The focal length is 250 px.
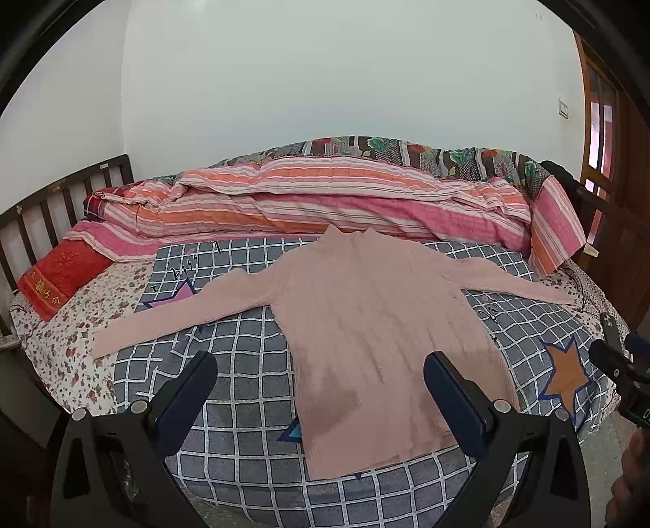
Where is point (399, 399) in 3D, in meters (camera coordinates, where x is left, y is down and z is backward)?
(-0.101, 0.150, -0.287)

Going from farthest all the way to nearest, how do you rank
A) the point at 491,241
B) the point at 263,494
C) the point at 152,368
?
the point at 491,241, the point at 152,368, the point at 263,494

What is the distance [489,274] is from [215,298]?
1.958ft

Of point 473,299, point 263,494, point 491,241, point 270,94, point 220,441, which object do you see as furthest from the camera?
point 270,94

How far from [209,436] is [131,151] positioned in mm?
1315

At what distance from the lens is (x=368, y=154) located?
664 mm

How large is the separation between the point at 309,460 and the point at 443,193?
67.4 centimetres

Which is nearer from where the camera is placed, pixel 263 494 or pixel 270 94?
pixel 263 494

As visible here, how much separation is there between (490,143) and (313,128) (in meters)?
0.658

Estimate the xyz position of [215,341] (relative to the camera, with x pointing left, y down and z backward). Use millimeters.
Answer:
(167, 93, -363)

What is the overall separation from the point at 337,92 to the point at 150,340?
874mm

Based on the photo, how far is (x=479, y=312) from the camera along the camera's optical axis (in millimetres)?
411

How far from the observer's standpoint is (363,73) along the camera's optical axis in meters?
0.609

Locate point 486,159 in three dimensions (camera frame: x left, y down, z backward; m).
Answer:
(-0.534, -0.396, -0.603)

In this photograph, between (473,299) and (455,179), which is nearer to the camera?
(473,299)

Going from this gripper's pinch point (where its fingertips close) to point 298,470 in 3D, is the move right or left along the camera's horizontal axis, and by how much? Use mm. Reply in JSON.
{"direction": "left", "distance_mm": 26}

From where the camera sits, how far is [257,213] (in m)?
0.632

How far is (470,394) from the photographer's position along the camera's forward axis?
0.237 ft

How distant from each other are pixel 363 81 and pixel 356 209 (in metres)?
0.487

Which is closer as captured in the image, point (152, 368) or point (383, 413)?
point (383, 413)

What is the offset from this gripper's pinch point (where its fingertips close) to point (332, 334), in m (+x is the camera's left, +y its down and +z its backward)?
(-0.018, 0.044, -0.247)

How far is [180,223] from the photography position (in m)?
0.652

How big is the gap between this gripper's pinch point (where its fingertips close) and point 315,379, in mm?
203

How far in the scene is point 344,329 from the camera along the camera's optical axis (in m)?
0.384

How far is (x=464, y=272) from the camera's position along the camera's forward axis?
50.9 cm

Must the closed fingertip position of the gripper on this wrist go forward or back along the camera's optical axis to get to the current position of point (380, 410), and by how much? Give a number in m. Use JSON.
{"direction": "forward", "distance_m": 0.147}

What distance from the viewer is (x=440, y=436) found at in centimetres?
25.2
